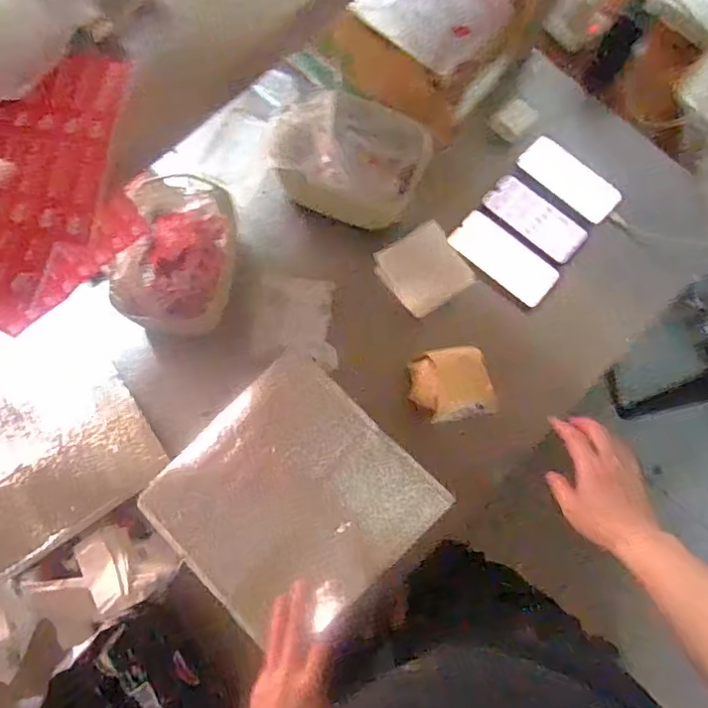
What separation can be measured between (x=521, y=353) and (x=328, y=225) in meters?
0.34

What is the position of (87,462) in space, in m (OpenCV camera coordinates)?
(-0.357, 0.147, 0.730)

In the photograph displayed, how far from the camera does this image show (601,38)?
943mm

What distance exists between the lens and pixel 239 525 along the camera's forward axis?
0.69 meters

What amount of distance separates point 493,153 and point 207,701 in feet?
2.92

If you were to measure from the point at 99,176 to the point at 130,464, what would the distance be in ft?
1.42

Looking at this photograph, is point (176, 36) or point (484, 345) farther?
point (484, 345)

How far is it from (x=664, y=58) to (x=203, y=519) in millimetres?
970

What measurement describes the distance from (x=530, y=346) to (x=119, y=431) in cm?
60.4

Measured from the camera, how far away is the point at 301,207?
850 mm

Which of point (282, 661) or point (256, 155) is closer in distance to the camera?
point (282, 661)

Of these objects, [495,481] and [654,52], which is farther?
[654,52]

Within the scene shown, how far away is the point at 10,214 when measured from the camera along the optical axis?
1.381ft

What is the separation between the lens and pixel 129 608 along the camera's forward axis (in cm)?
66.5

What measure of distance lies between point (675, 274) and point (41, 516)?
3.629ft

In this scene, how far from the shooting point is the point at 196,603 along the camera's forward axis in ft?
2.29

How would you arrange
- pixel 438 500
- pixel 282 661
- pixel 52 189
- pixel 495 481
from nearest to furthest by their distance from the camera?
1. pixel 52 189
2. pixel 282 661
3. pixel 438 500
4. pixel 495 481

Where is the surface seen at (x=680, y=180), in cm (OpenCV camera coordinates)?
(51.8, -27.2, 95.7)

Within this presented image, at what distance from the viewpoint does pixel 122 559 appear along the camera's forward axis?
70.7 centimetres

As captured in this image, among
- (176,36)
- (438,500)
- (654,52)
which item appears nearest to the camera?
(176,36)

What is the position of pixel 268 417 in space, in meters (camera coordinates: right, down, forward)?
(-0.113, 0.085, 0.726)

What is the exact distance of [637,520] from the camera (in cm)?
60.6

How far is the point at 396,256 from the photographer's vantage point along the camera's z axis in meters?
0.83
